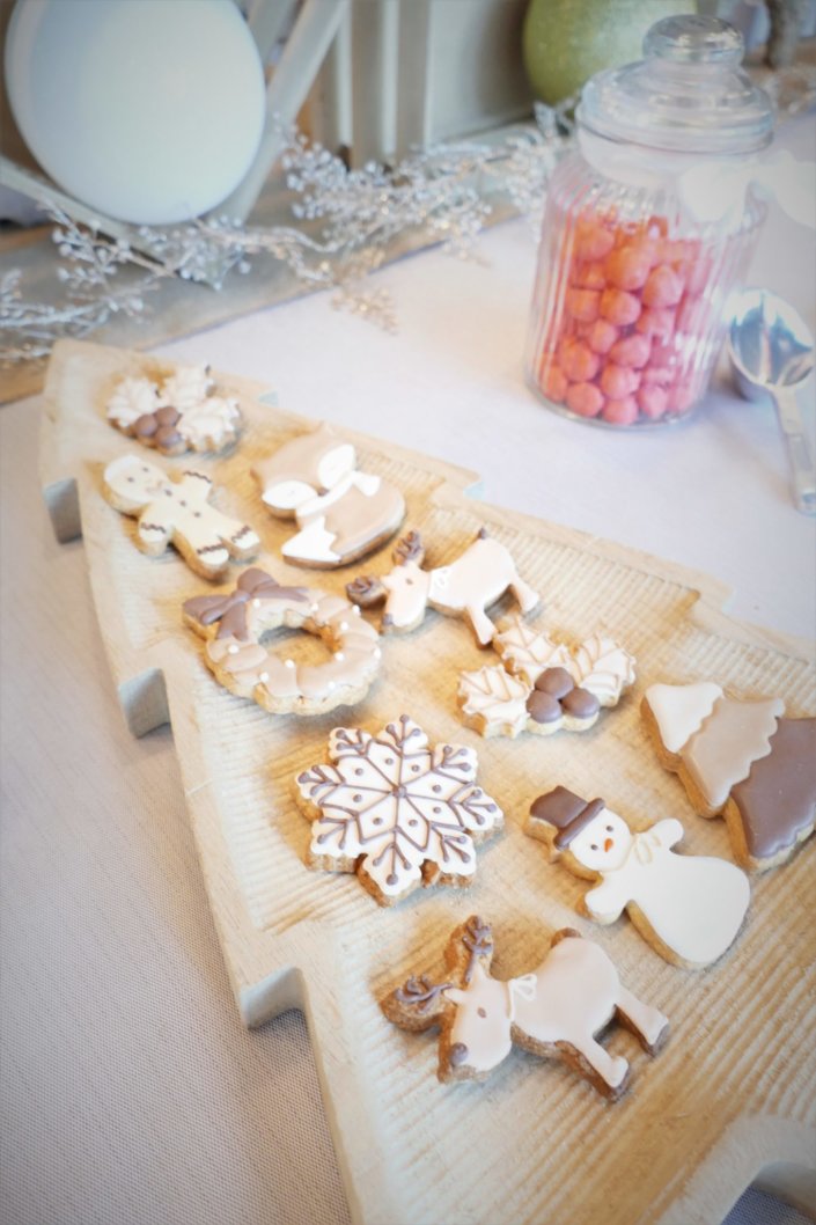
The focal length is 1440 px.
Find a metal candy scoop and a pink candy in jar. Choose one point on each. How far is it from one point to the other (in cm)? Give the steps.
Metal candy scoop: pixel (777, 375), depth: about 65.0 cm
Pink candy in jar: pixel (648, 229), depth: about 59.2 cm
Gap in the image plane: about 8.5 cm
Depth gap = 65.0 - 59.2 = 5.8 cm
Distance = sqrt(gap in the image plane^2 + depth gap^2) = sqrt(8.5^2 + 5.8^2) = 10.3 cm
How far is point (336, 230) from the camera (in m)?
0.772
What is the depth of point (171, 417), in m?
0.596
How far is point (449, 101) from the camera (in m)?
0.857
